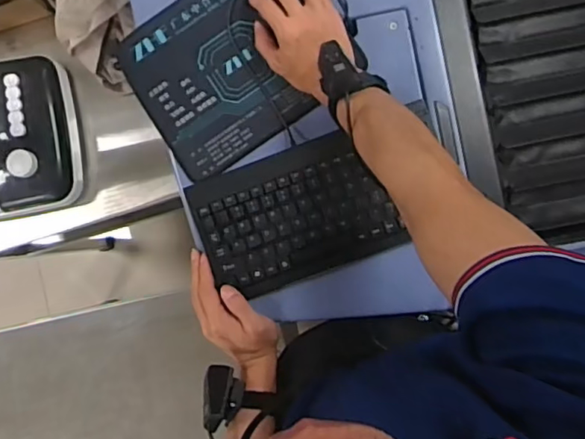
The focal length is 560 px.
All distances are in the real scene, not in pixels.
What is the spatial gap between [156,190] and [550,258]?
2.477ft

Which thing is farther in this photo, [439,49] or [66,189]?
[66,189]

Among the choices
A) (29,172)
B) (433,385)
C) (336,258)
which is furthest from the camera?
(29,172)

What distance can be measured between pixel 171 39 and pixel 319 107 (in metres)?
0.20

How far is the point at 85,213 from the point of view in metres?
1.01

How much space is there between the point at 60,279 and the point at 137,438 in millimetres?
812

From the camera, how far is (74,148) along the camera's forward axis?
960mm

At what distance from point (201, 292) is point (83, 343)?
442 millimetres

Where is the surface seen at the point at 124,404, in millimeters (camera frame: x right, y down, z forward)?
(-295, 324, 980)

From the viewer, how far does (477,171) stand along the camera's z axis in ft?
2.13

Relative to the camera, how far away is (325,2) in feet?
2.05

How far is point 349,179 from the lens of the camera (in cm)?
64.0

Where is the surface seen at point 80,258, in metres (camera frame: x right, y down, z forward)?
(-0.619, 0.114, 1.631)

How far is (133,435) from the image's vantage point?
0.98 metres

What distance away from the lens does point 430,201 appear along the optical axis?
1.341ft

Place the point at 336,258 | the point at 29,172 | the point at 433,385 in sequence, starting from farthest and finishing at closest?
the point at 29,172, the point at 336,258, the point at 433,385

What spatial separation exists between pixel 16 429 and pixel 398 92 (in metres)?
0.86

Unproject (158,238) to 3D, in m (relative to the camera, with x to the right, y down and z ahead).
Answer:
(-0.382, 0.054, 1.595)

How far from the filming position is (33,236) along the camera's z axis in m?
1.02

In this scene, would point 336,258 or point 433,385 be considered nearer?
point 433,385

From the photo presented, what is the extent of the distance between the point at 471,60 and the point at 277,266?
0.33 meters

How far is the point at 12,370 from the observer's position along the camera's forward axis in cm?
98.3

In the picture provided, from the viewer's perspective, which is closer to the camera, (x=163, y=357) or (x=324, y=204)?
(x=324, y=204)
